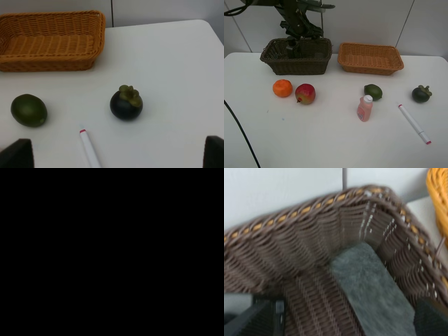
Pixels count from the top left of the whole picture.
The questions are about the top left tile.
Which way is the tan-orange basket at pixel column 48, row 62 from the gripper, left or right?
left
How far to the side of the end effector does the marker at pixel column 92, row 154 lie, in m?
0.04 metres to the left
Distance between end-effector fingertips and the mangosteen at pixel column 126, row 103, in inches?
11 inches
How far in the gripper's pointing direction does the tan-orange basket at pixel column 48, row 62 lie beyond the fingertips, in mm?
389 millimetres
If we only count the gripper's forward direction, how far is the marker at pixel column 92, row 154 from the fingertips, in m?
0.21 metres
